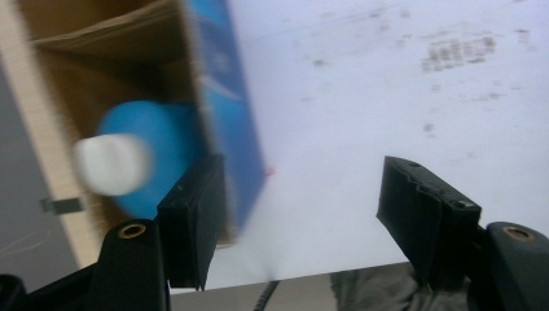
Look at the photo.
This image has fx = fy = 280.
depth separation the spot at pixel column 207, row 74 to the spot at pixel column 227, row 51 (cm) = 7.5
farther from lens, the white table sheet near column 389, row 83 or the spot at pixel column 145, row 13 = white table sheet near column 389, row 83
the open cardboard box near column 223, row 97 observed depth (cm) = 20.2
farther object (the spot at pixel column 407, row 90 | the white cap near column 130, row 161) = spot at pixel column 407, row 90
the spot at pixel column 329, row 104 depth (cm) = 31.9
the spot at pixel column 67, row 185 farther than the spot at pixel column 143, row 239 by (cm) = 31.9
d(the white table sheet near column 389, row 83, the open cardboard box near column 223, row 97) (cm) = 20.0
